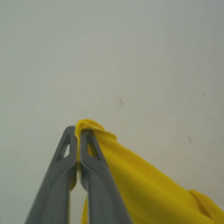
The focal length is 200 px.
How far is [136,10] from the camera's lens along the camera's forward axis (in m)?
0.256

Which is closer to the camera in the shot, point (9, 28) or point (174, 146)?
point (9, 28)

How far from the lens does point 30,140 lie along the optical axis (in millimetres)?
248

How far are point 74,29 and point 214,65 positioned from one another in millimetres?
198

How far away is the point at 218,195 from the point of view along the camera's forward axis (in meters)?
0.321

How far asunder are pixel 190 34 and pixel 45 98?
0.212 metres

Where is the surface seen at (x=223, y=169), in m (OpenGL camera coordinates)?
(0.163, -0.085, -0.316)

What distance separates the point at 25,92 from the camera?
23.8 cm

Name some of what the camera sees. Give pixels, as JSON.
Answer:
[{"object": "garment", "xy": [149, 199]}]

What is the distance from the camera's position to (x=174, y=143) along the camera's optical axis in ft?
0.960

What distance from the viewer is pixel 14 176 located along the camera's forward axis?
25.1 centimetres

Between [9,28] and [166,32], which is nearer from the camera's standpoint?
[9,28]

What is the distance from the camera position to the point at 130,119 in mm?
274

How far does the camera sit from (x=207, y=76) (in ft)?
0.949

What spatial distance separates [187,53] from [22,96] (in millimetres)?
226

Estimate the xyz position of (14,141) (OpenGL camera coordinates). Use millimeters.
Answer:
(-127, -39, -244)

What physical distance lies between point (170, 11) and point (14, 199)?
1.080 feet

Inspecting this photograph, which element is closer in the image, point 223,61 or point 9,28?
point 9,28
